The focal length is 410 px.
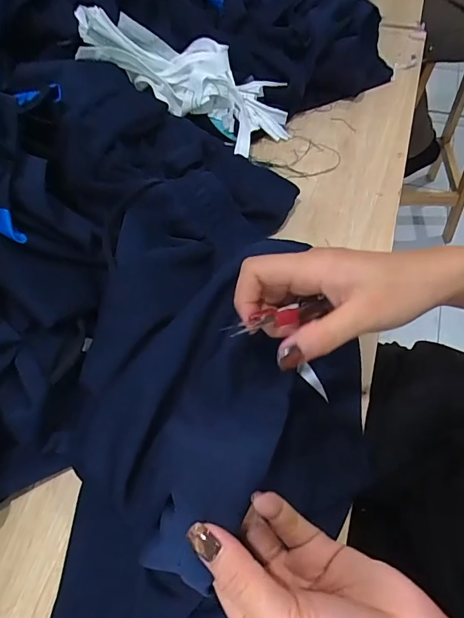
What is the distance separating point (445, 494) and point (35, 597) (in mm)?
342

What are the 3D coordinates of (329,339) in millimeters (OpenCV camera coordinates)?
(57, 18, 239)

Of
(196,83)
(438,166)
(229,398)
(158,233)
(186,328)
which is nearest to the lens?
(229,398)

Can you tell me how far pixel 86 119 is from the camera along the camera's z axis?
42.4cm

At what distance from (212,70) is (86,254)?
0.305 meters

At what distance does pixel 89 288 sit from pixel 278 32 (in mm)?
410

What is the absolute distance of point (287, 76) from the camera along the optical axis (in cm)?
53.5

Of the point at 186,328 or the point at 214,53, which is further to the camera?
the point at 214,53

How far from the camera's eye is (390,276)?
250mm

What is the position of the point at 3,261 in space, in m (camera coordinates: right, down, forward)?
(-0.176, -0.037, 0.325)

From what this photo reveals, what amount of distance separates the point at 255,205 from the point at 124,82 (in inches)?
8.84

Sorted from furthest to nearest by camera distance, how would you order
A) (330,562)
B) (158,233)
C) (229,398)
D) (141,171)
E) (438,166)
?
(438,166)
(141,171)
(158,233)
(229,398)
(330,562)

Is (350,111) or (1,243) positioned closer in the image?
(1,243)

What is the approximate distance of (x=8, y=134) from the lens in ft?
1.146

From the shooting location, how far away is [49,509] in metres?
0.350

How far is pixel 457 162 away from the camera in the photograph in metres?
1.462

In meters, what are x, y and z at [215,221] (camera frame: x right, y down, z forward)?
(-0.015, -0.081, 0.381)

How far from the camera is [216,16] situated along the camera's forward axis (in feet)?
1.871

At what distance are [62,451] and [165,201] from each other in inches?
9.16

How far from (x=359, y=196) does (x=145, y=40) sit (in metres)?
0.343

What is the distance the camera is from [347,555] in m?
0.218

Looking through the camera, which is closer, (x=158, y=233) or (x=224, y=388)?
(x=224, y=388)

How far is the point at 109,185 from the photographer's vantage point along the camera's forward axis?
0.416 meters
